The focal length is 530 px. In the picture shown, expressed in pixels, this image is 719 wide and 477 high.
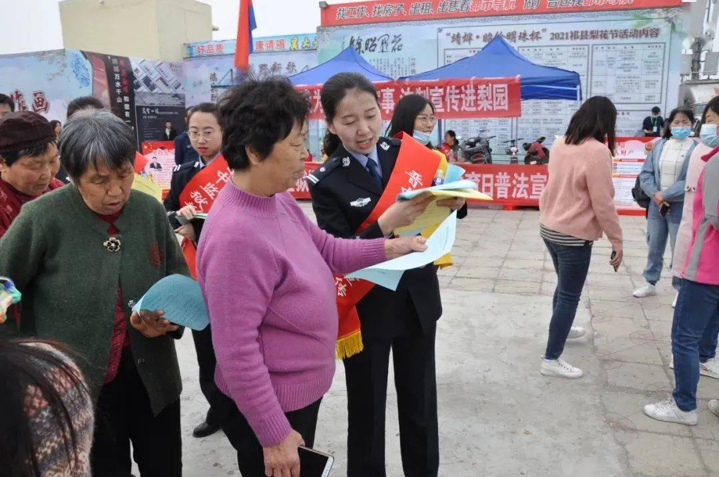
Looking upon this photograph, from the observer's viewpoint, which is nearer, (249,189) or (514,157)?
(249,189)

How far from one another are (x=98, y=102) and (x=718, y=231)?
138 inches

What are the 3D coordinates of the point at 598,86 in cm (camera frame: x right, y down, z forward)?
(514, -327, 1134)

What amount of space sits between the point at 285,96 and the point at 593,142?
223cm

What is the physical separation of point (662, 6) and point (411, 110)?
10440mm

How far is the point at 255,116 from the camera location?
1244 millimetres

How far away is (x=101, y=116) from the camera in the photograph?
151 centimetres

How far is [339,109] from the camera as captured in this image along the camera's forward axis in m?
1.80

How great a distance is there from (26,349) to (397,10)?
1329 centimetres

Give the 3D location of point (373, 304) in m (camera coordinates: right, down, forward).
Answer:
(0.05, 0.24, 1.88)

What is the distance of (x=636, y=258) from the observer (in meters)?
5.75

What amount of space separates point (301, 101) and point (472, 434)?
1968 mm

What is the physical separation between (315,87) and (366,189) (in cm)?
746

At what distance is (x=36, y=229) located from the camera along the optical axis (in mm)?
1464

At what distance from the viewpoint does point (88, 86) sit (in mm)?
14148

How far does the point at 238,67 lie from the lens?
1.49 m

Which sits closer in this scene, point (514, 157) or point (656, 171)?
point (656, 171)

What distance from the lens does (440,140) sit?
10.5 meters

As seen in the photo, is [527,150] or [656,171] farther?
[527,150]

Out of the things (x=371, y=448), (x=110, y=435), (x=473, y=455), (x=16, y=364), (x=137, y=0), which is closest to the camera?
(x=16, y=364)

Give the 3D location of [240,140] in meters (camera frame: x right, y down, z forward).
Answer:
(-0.28, -0.23, 1.25)

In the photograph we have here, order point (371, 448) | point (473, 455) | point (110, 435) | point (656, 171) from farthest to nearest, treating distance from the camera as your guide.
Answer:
point (656, 171) > point (473, 455) > point (371, 448) > point (110, 435)

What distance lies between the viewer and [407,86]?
8977 mm
